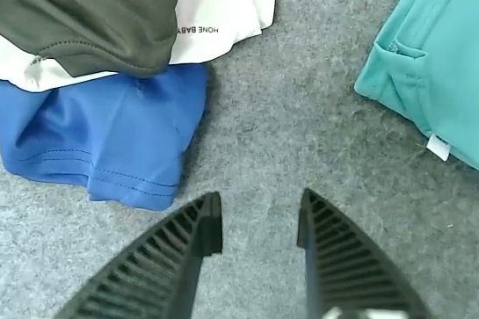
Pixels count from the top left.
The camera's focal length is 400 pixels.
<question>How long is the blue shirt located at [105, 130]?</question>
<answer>4.8 inches</answer>
